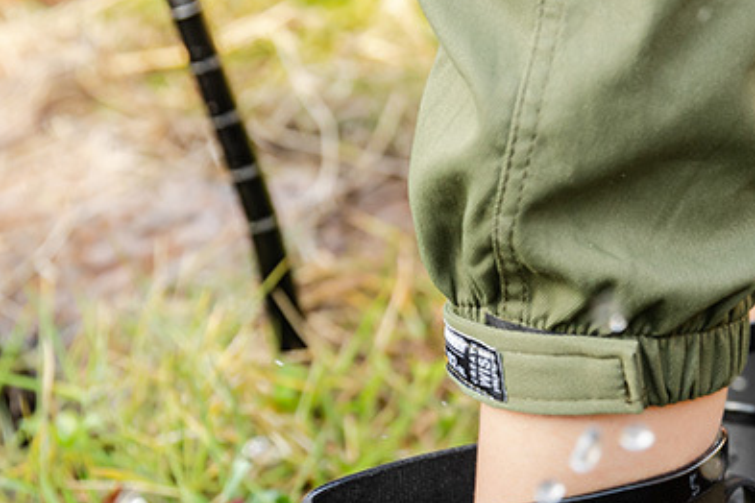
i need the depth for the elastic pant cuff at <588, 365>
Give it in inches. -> 26.6
